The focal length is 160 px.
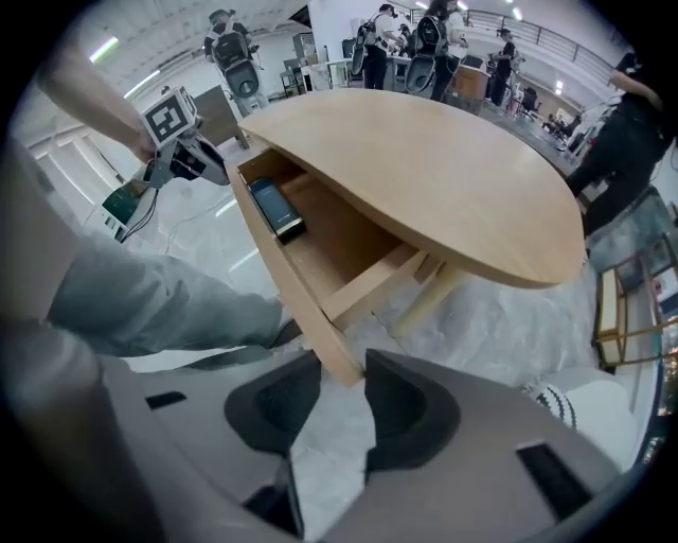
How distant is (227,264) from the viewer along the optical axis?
671mm

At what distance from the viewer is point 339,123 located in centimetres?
19.9

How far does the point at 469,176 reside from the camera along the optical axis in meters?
0.117

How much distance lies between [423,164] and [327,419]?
61.5 cm

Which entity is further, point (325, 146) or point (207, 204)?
point (207, 204)

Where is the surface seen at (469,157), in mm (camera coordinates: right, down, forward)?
(150, -136, 134)

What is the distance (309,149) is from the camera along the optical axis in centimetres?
16.1

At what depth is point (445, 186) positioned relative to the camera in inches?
4.41

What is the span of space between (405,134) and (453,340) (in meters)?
0.559

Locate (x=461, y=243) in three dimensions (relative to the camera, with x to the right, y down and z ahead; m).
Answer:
(0.075, -0.019, 0.087)

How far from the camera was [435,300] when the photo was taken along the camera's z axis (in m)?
0.231

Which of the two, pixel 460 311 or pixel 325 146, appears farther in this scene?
pixel 460 311

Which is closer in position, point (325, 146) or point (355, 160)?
point (355, 160)

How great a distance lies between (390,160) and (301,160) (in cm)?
9.5

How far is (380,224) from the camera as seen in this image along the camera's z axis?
0.371 ft

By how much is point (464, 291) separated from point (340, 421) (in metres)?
0.598

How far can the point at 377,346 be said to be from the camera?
0.464 m

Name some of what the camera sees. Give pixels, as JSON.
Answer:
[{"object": "open drawer", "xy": [280, 276]}]
